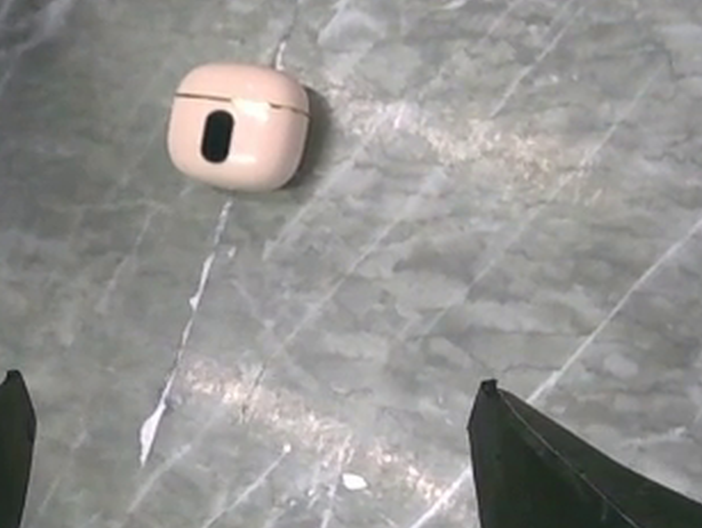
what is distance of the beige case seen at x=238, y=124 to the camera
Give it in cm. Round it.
32 cm
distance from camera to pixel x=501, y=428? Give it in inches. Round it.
5 in
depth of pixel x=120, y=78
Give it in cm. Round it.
37 cm
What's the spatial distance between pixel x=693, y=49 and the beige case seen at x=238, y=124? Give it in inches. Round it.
6 in
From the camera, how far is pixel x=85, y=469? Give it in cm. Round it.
36 cm
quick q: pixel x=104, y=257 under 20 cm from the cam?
Nope
